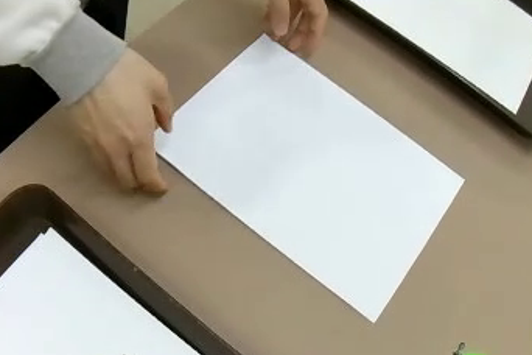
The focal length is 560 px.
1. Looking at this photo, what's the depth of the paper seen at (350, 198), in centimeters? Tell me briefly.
The depth is 58.8 cm.
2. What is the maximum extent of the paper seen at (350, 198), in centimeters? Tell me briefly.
About 29.3 cm, I think.
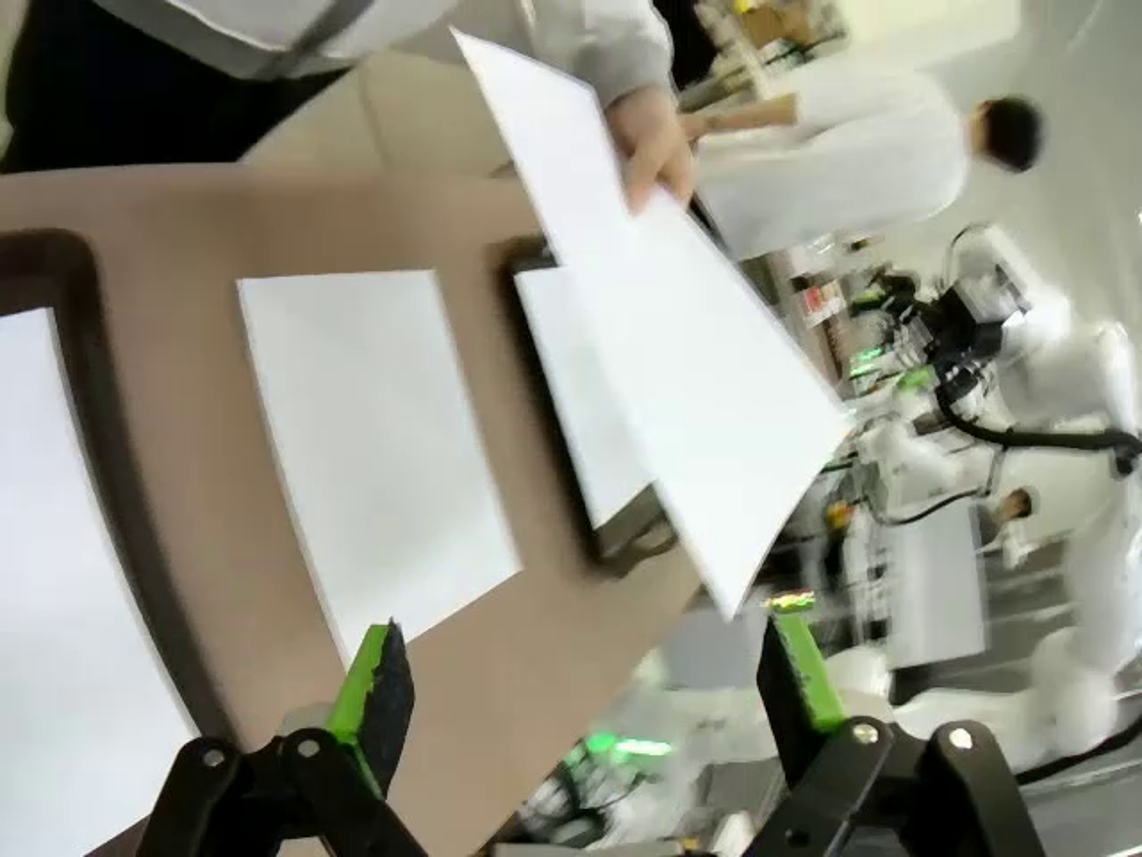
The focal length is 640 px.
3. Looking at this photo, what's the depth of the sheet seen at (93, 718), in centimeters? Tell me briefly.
The depth is 26.2 cm.
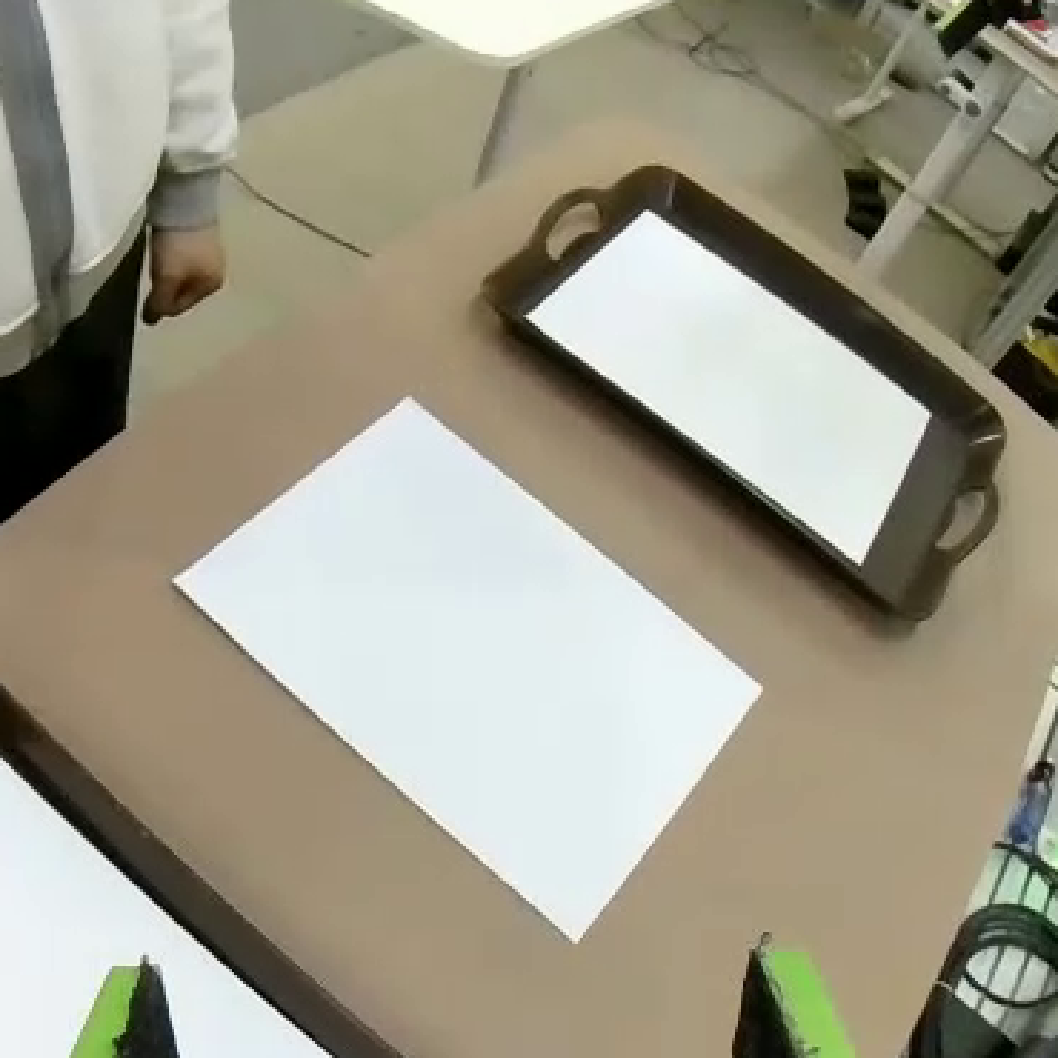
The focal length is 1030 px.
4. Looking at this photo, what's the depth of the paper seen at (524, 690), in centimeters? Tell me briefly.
The depth is 58.6 cm.
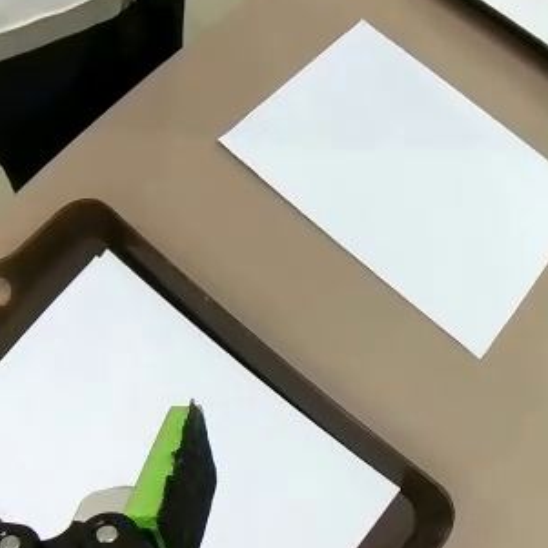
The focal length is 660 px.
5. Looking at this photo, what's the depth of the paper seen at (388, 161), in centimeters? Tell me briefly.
The depth is 59.9 cm.
